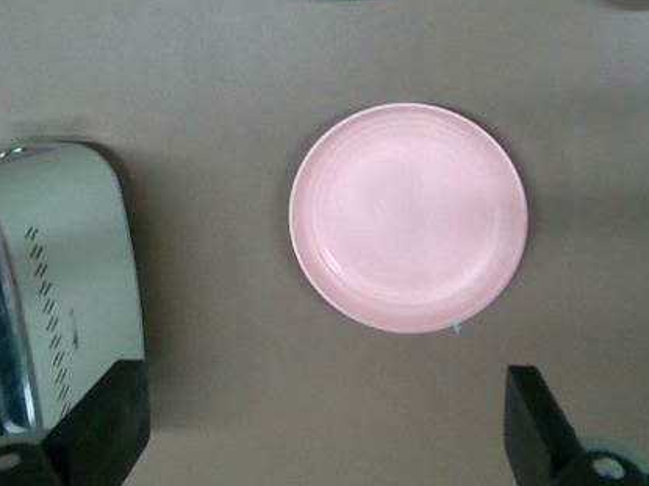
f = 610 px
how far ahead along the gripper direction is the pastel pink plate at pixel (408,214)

Still 14.4 inches.

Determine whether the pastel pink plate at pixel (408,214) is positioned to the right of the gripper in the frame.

Yes.

